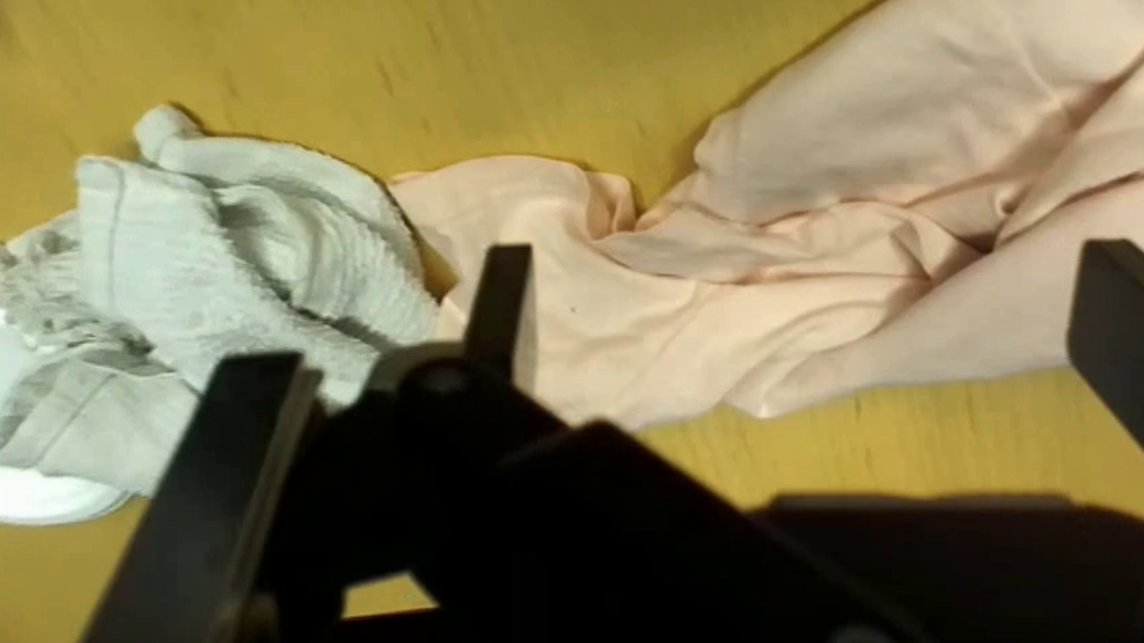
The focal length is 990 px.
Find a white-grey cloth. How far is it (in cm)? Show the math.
Location: (232, 245)
Edge pixels: (44, 349), (387, 193)
Span in pixels = √((387 - 44)² + (349 - 193)²) = 377 px
Actual span ≈ 15.3 cm
Depth = focal length · actual span / span in pixels = 990 · 15.3 / 377 = 40.2 cm
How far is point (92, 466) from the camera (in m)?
0.39
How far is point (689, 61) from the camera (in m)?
0.36
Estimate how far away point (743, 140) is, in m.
0.35
